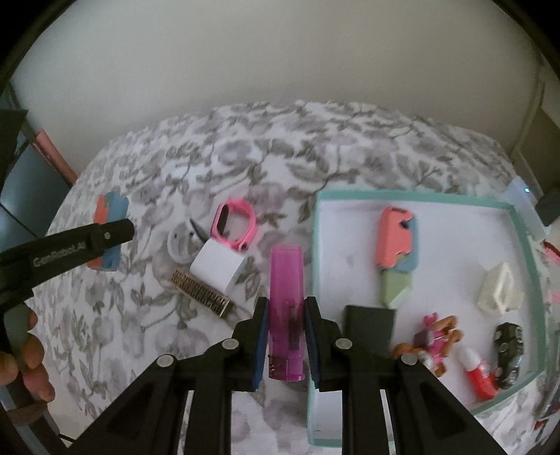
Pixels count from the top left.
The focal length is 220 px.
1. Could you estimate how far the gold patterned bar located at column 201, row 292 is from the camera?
Roughly 0.199 m from the viewpoint.
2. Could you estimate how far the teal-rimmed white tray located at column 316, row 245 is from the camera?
Roughly 0.193 m from the viewpoint.
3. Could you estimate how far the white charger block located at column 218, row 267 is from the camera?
Roughly 0.194 m from the viewpoint.
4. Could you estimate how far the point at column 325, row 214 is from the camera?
Roughly 0.230 m from the viewpoint.
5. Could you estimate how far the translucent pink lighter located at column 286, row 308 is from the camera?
Roughly 0.111 m from the viewpoint.
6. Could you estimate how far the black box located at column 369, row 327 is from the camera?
Roughly 0.144 m from the viewpoint.
